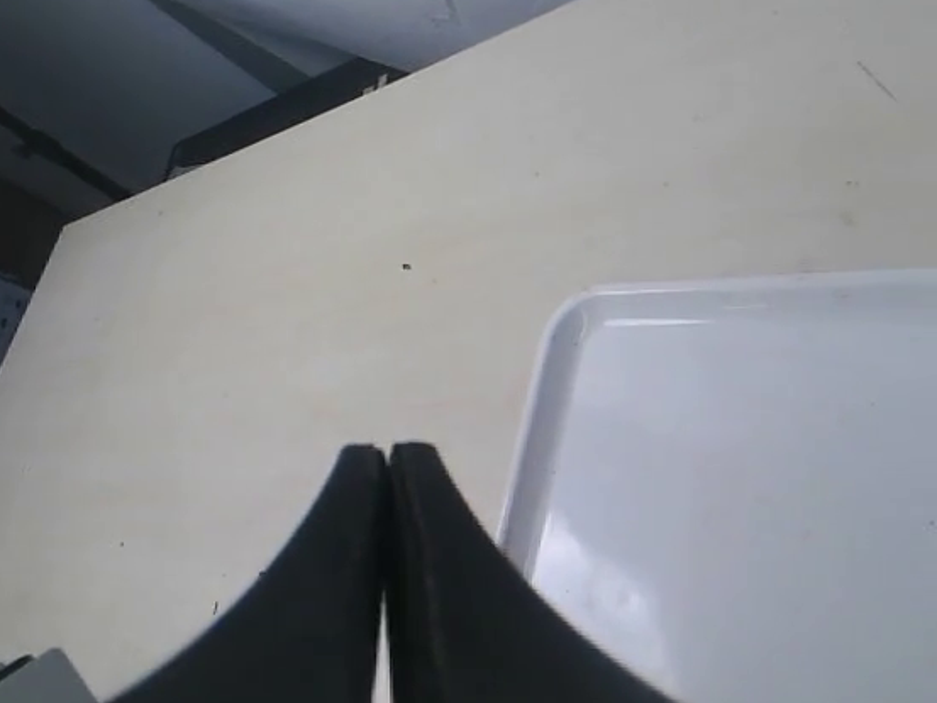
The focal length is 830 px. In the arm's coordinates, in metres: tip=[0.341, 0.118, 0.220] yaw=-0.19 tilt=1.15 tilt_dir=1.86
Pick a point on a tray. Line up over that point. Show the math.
Tray: at (720, 510)
Where the gripper would land: (918, 688)
Offset right in the picture ≈ -0.052 m
Offset up in the picture ≈ 0.068 m
Picture right, in the arm's axes = (cos(yaw), sin(yaw)) = (cos(-0.19), sin(-0.19)) = (0.982, -0.189)
Picture up, in the arm's axes = (-sin(yaw), cos(yaw)) = (0.189, 0.982)
Move = offset right × picture right + offset up × picture up = -0.052 × (0.982, -0.189) + 0.068 × (0.189, 0.982) = (-0.038, 0.077) m
New position = tip + move = (0.341, 0.118) + (-0.038, 0.077) = (0.303, 0.195) m
Length of the move = √((-0.038)² + 0.077²) = 0.086 m
Lined up before moving (within 0.02 m)? 0.086 ≥ 0.02, so no
